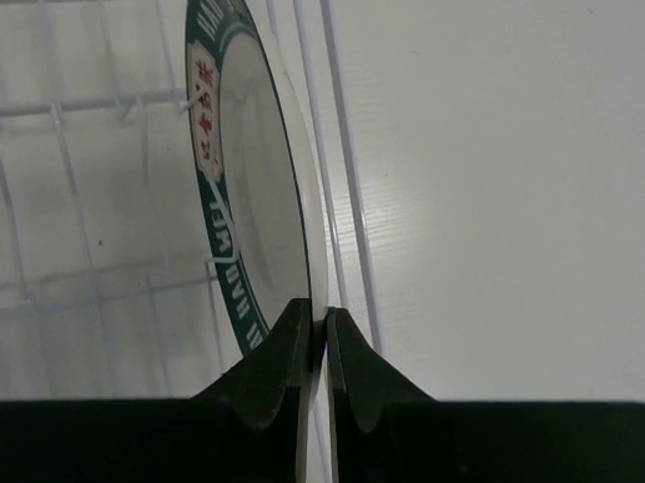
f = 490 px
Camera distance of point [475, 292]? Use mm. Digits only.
361

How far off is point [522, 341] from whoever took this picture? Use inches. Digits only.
14.7

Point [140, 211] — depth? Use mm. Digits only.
298

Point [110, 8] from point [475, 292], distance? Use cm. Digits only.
30.6

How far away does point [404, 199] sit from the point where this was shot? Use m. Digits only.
0.345

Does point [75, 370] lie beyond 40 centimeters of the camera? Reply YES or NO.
NO.

